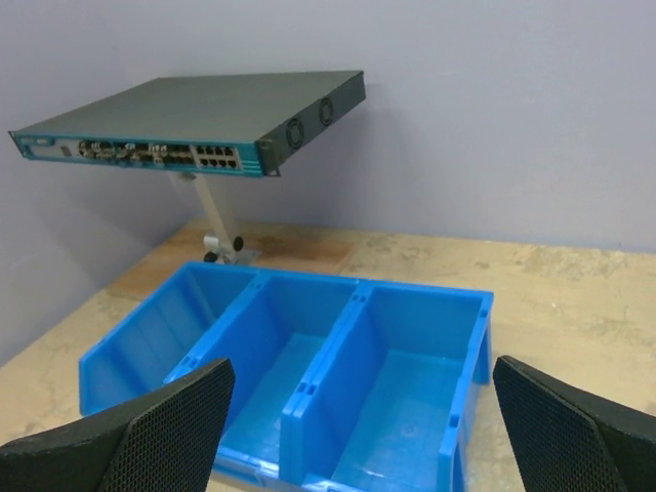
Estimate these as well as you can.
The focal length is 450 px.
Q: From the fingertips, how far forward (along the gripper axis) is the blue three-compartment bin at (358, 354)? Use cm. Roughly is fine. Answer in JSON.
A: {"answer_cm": 22}
